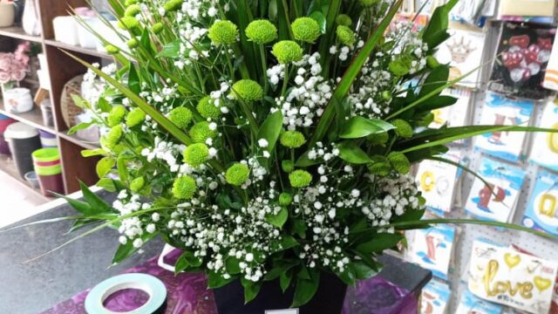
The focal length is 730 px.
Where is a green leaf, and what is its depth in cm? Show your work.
Pixel: (364, 127)
Edge pixels: (341, 130), (394, 126)
Span in pixels = √((394 - 341)² + (130 - 126)²) = 53 px
True span ≈ 8.8 cm
Depth = focal length · true span / span in pixels = 730 · 8.8 / 53 = 121.2 cm
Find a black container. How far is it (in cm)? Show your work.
Pixel: (23, 146)
Edge pixels: (19, 122), (23, 177)
Span in pixels = √((23 - 19)² + (177 - 122)²) = 55 px
True span ≈ 21.8 cm
Depth = focal length · true span / span in pixels = 730 · 21.8 / 55 = 289.3 cm
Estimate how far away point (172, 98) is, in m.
1.266
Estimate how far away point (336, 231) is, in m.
1.282
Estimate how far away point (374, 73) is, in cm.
126.1
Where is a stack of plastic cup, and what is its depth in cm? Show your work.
Pixel: (49, 170)
Edge pixels: (44, 148), (51, 195)
Span in pixels = √((51 - 44)² + (195 - 148)²) = 48 px
True span ≈ 17.9 cm
Depth = focal length · true span / span in pixels = 730 · 17.9 / 48 = 272.2 cm
